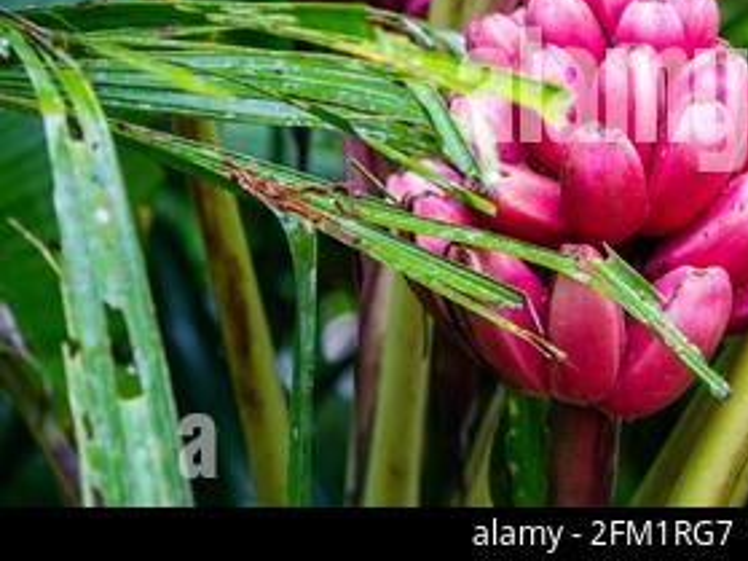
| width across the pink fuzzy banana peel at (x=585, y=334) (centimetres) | 3.1 |
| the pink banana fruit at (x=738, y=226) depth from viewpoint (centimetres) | 119.6 |
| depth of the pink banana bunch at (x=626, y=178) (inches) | 45.9 |
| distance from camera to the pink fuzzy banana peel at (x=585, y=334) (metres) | 1.174 |
